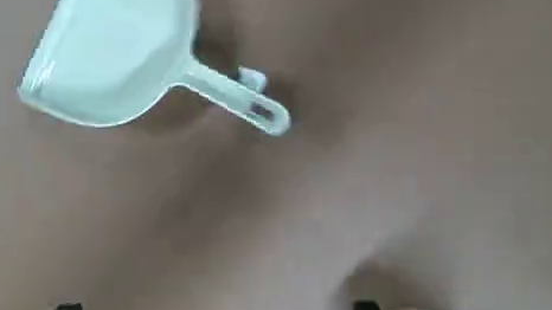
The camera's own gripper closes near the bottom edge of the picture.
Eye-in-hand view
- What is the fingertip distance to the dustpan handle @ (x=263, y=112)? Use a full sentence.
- The dustpan handle @ (x=263, y=112) is located 13.2 inches from the end effector's fingertips.
